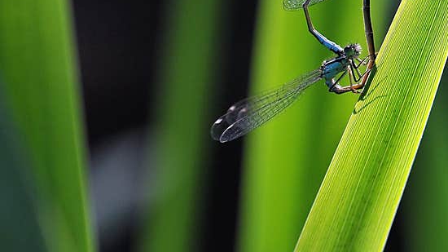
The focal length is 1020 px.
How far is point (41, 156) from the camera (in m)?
0.107
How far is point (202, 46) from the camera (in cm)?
15.4
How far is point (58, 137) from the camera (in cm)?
10.7
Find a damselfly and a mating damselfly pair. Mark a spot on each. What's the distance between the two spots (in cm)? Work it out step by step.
Damselfly: at (289, 95), depth ≈ 13.0 cm
Mating damselfly pair: at (343, 55), depth ≈ 14.3 cm
Gap across the image ≈ 0.8 cm
Depth gap = 14.3 - 13.0 = 1.3 cm
Total distance = sqrt(gap across the image^2 + depth gap^2) = sqrt(0.8^2 + 1.3^2) = 1.5 cm
